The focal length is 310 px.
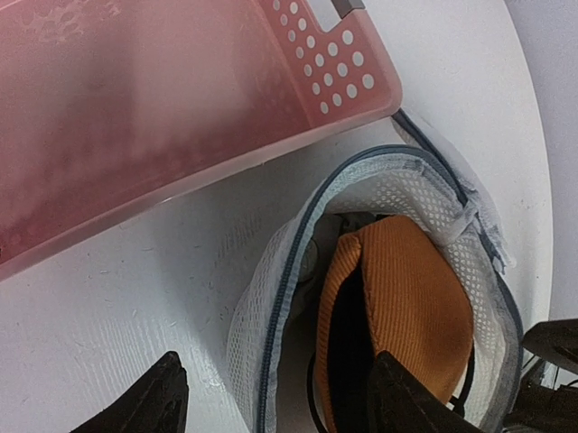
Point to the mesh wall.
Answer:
[257,308]

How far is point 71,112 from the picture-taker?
15.9 centimetres

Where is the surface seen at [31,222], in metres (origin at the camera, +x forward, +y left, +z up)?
(0.149, 0.156, -0.007)

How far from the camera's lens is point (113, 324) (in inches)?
6.64

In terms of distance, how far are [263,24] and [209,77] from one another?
0.065 meters

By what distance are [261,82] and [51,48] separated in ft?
0.513

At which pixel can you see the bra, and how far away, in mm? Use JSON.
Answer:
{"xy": [416, 289], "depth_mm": 119}

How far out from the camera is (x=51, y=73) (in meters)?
0.152

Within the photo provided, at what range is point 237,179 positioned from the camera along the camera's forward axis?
20.2 centimetres

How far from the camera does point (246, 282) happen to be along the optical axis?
20.3cm

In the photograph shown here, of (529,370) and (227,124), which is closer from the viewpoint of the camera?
(227,124)

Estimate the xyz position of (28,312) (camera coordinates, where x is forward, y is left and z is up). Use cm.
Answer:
(14.6, 16.4, -6.5)

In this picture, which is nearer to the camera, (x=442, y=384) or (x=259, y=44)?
(x=442, y=384)

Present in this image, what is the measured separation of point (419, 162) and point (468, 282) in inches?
2.74

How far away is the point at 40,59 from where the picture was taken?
0.147 metres

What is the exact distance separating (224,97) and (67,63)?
0.115 meters

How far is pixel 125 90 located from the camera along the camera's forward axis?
0.568 ft

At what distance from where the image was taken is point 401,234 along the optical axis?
0.128 metres

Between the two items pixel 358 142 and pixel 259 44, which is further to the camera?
pixel 358 142
